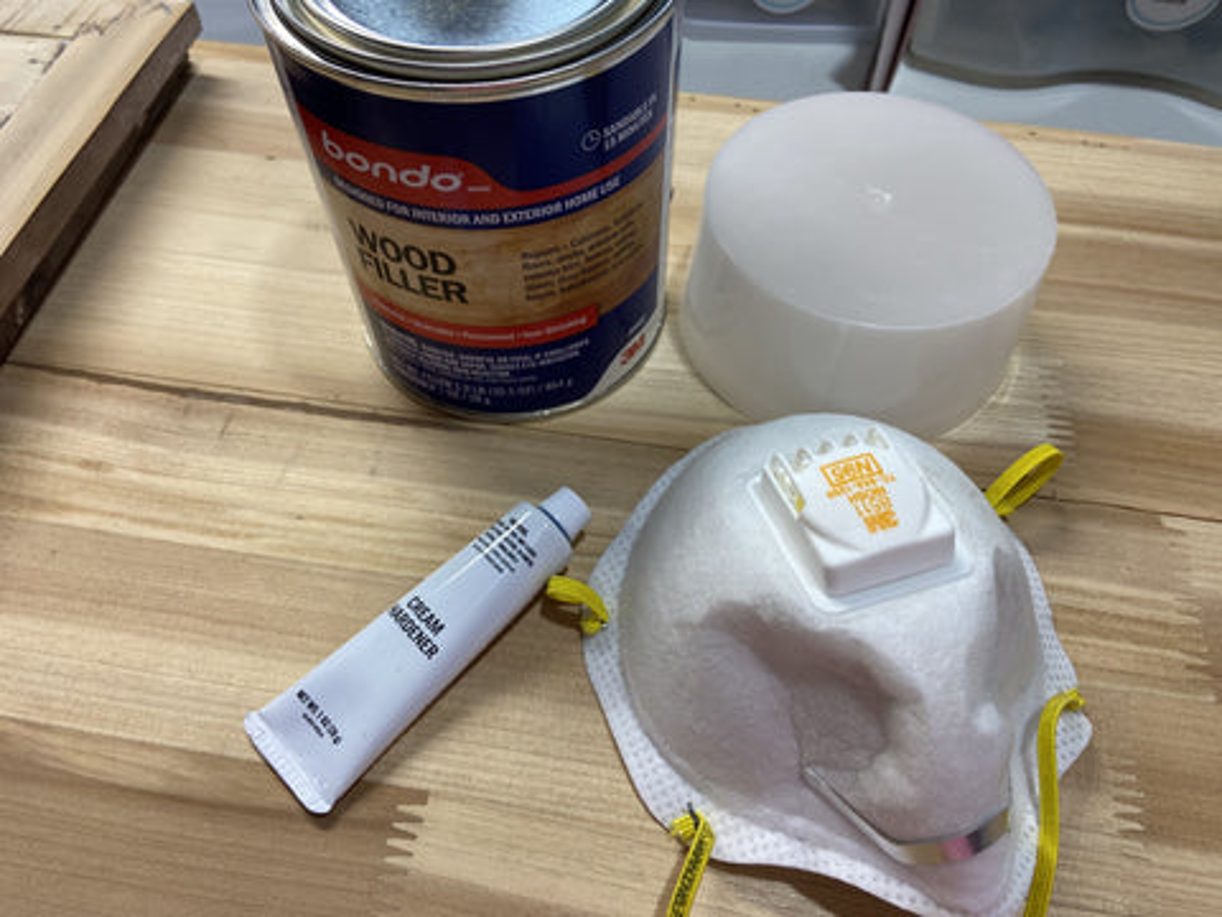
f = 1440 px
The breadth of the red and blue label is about 9.8cm.
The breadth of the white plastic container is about 11.3cm.
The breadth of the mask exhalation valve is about 3.8cm.
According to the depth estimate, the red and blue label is 37.4cm from the camera.
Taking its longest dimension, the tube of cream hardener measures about 10.9cm.
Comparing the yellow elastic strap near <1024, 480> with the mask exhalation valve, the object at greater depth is the yellow elastic strap.
